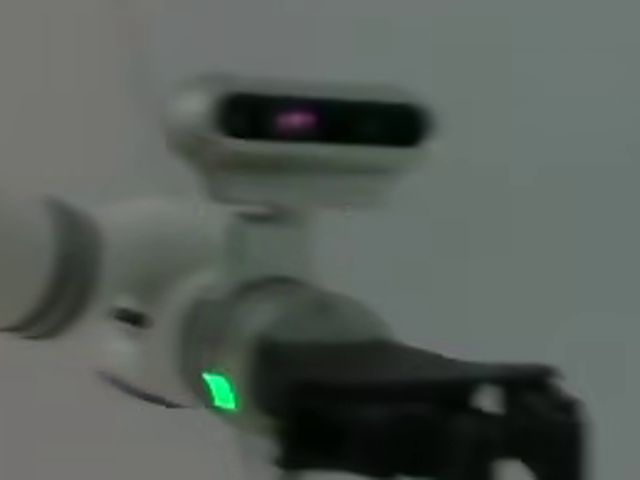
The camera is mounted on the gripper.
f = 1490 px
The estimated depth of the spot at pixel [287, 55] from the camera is 0.830 meters.
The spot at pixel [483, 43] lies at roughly 0.859 meters from the camera.
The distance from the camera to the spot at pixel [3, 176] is 0.798 meters.
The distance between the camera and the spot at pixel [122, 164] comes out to 0.810 meters.
